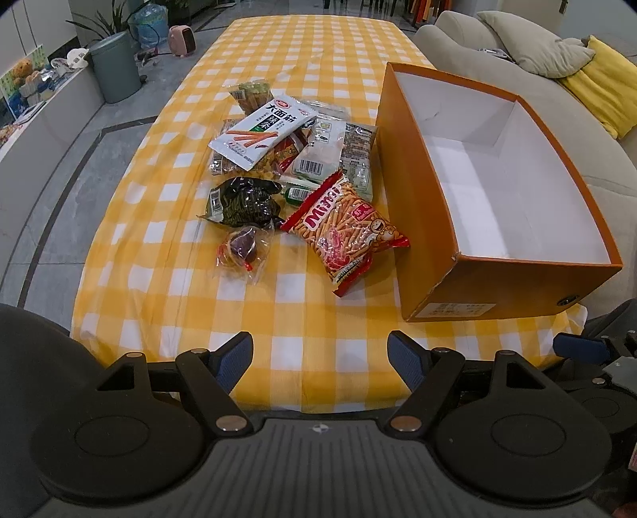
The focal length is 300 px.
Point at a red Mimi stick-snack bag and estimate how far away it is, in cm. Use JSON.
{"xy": [346, 227], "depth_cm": 25.7}
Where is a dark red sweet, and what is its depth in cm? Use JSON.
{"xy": [243, 251], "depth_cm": 25.0}
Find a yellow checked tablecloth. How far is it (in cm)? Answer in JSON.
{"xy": [159, 247], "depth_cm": 28.5}
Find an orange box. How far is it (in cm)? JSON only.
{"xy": [506, 295], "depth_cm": 20.6}
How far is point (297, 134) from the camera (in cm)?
34.4
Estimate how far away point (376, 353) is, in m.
0.244
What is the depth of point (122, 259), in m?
0.274
